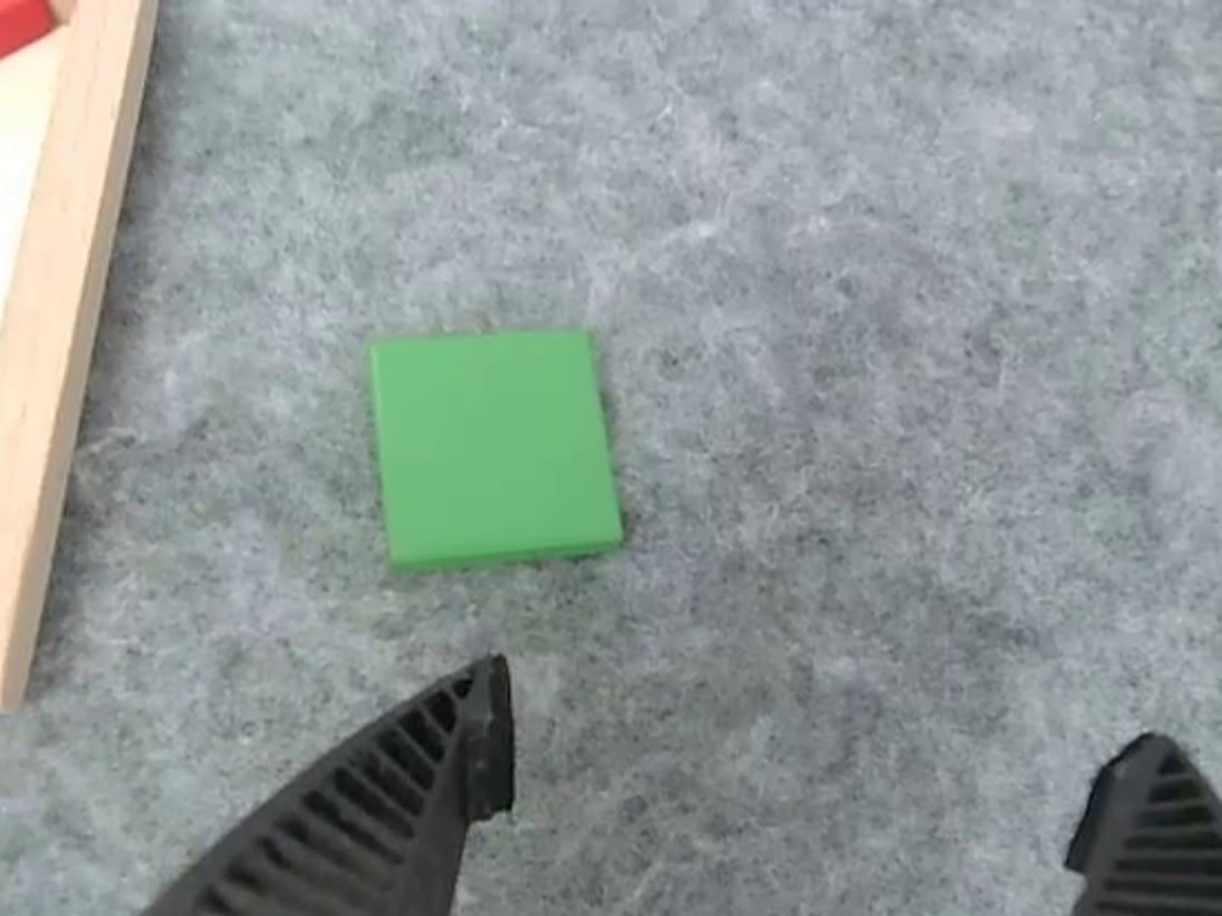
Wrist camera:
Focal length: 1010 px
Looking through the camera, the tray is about 6 inches away.
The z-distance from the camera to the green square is 6 inches.
